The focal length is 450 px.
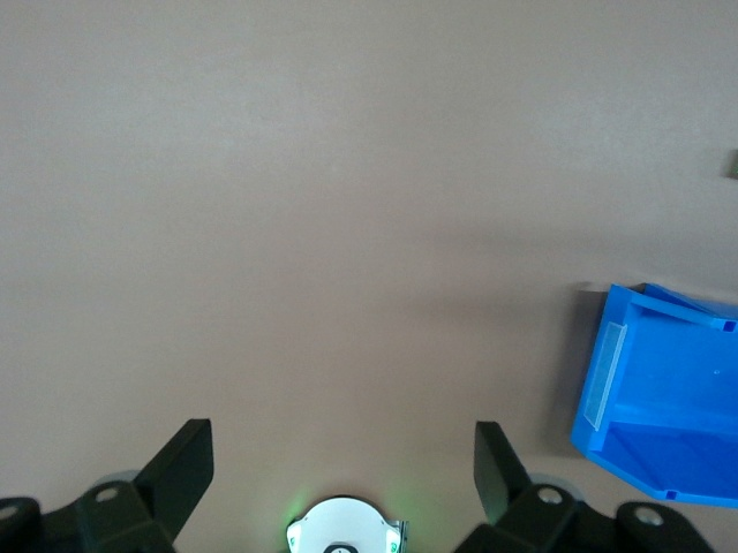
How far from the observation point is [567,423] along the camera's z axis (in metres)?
0.66

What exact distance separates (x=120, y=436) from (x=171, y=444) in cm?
67.7

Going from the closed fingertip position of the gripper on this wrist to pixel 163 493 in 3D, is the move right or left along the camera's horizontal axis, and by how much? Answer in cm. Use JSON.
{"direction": "left", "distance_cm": 4.5}

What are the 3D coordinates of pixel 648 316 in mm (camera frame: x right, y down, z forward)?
(384, 49, 617)

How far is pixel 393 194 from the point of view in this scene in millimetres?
591

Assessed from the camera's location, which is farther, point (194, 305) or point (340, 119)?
point (194, 305)

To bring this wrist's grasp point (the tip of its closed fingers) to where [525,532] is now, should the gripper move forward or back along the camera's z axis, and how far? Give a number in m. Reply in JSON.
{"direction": "back", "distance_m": 0.075}

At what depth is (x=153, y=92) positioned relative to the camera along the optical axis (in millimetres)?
569

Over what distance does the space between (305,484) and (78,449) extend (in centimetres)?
36.0

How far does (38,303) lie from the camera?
0.64 metres

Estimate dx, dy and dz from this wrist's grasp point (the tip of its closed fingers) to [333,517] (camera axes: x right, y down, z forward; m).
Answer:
(-0.050, 0.305, 0.525)

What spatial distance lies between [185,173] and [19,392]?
1.424 ft

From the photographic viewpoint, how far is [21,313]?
64.5 cm

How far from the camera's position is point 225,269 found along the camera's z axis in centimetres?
62.1

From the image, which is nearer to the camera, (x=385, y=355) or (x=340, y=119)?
(x=340, y=119)

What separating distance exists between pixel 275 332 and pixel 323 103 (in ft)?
1.05

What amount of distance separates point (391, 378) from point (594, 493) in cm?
37.2

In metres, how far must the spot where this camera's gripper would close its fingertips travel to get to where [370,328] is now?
0.47

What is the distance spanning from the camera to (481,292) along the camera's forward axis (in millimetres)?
618

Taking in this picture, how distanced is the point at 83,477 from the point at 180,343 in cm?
29.3

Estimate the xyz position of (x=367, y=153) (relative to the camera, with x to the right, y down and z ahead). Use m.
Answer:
(-0.007, -0.166, 0.581)

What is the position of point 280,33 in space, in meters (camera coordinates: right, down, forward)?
(-0.114, -0.307, 0.550)

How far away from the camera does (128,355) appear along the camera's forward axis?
0.66 m

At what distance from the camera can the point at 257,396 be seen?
0.67m
